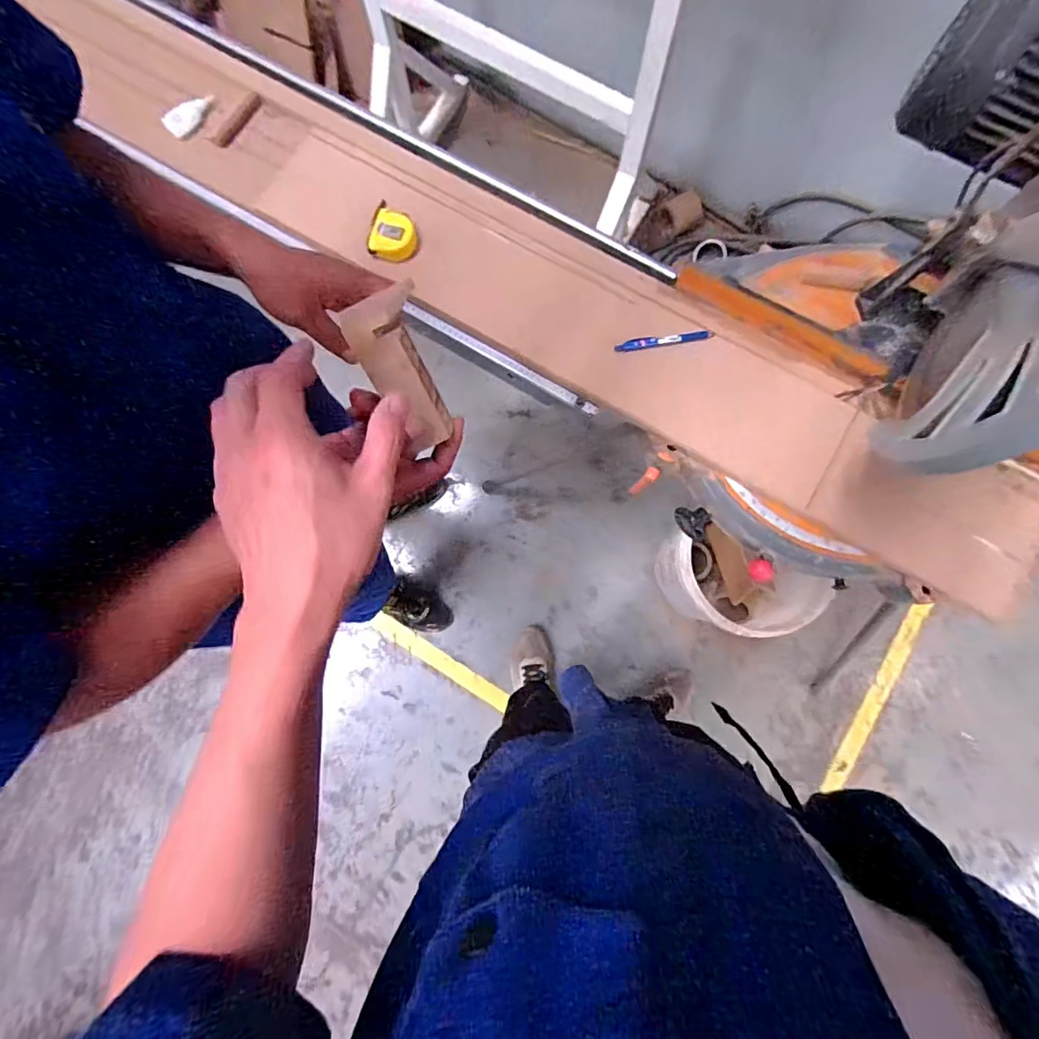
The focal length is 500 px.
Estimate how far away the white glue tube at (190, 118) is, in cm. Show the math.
Opposite edges: (165, 129), (213, 98)
True size: about 9.2 cm
Size in the image = sqrt((213 - 165)^2 + (129 - 98)^2) = 57 px
Distance = focal length * true size / size in the image = 500 * 9.2 / 57 = 80.7 cm
